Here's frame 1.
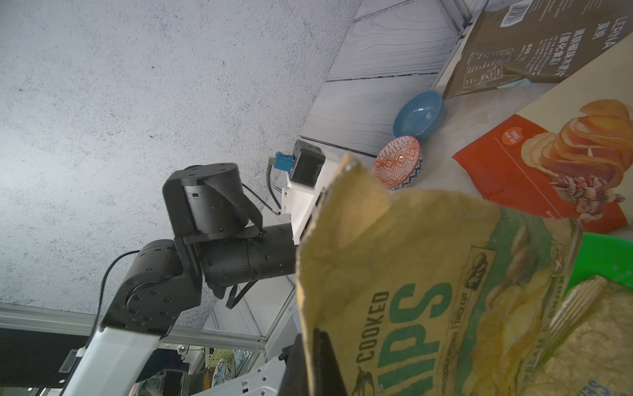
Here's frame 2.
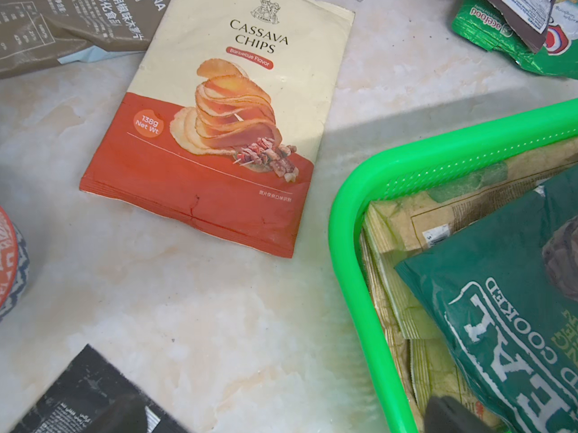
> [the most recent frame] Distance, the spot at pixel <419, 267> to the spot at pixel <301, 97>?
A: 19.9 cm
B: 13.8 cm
A: 19.9 cm
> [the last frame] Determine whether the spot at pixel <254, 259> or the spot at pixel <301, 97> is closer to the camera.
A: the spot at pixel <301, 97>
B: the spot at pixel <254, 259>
B: the spot at pixel <254, 259>
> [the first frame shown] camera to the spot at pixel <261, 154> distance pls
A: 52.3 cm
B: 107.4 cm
A: 52.3 cm
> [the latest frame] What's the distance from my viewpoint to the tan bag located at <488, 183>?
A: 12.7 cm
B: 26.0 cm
B: 26.0 cm
